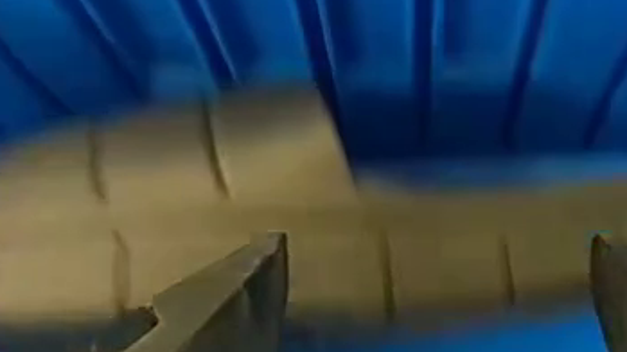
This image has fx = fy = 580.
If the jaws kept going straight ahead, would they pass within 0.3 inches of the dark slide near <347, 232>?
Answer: nope
